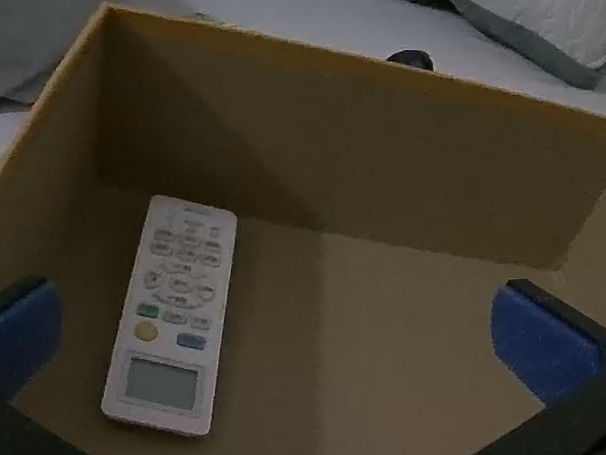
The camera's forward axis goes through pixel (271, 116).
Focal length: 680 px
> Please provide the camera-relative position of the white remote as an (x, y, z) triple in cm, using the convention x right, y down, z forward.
(-5.0, 8.8, 28.3)
